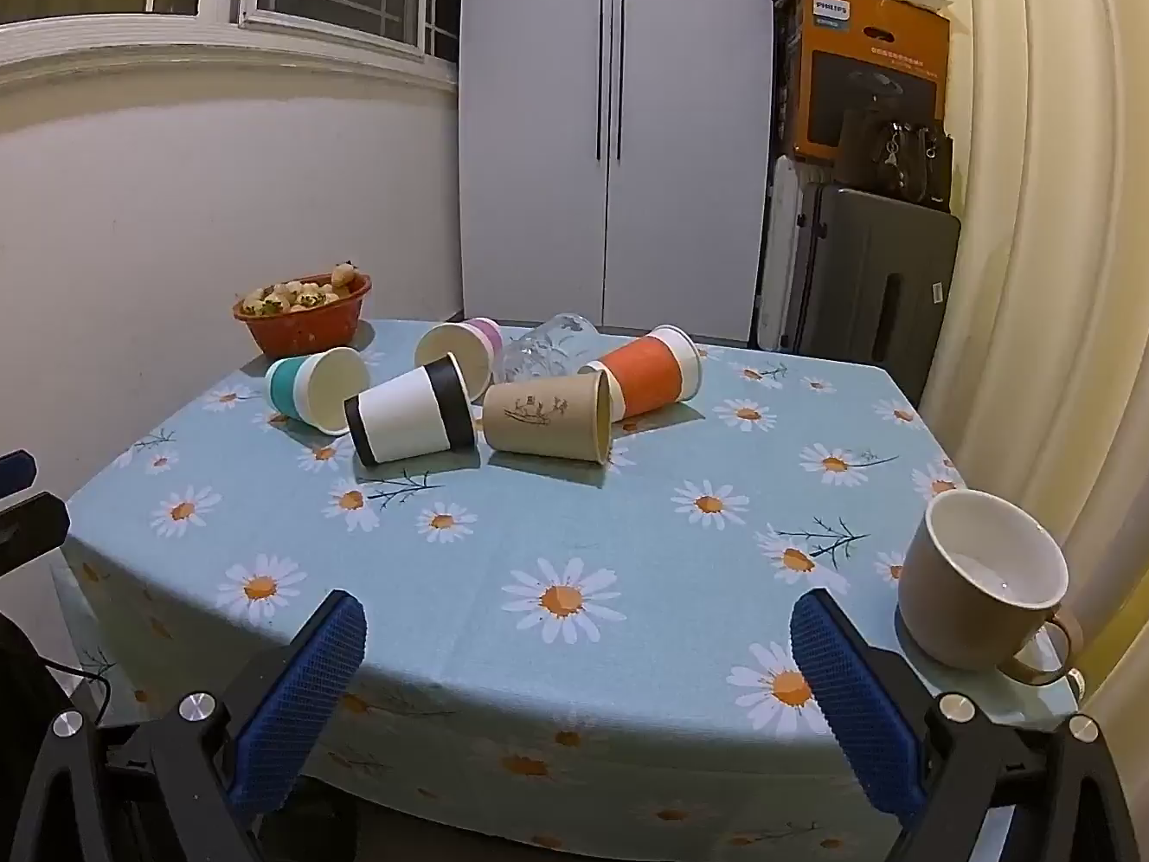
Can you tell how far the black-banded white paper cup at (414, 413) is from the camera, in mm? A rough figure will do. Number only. 376
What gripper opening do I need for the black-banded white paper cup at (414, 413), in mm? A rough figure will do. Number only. 60
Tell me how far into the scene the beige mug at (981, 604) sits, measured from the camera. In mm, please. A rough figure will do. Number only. 192
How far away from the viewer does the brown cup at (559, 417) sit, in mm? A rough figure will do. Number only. 373
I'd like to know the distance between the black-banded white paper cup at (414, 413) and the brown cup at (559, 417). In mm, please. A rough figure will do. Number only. 106
